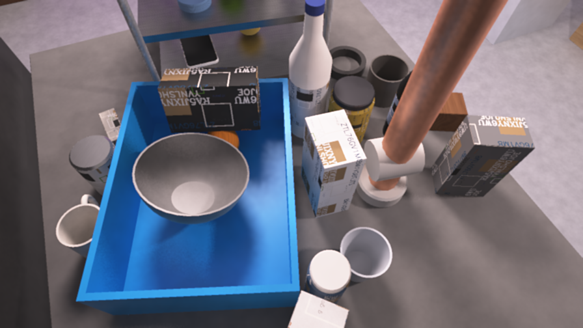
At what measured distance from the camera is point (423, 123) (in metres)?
0.483

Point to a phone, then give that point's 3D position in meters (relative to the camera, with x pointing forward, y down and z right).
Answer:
[198,51], at (0.866, -0.274, -0.226)

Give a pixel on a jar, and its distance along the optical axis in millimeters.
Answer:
(328, 276), 473 millimeters

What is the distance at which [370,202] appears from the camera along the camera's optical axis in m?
0.676

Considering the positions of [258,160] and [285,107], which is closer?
[285,107]

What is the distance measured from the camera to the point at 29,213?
689mm

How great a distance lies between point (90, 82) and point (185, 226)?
457 mm

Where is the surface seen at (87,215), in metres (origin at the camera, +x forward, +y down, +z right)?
(0.603, 0.088, -0.346)

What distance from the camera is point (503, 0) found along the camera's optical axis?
0.326 meters

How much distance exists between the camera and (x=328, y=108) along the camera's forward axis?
69.4 centimetres

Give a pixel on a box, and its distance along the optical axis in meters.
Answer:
(330, 162), 0.519 meters

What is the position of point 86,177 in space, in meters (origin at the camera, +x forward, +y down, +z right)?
(0.621, 0.024, -0.359)

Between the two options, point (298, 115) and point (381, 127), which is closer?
point (298, 115)

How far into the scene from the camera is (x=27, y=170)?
0.741 m

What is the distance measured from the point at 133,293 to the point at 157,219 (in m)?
0.198

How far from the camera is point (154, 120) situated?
2.519ft

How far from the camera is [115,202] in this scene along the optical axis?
22.71 inches

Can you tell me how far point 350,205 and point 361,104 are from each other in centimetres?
19.4

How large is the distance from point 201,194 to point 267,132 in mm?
209

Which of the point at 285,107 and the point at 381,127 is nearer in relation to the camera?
the point at 285,107
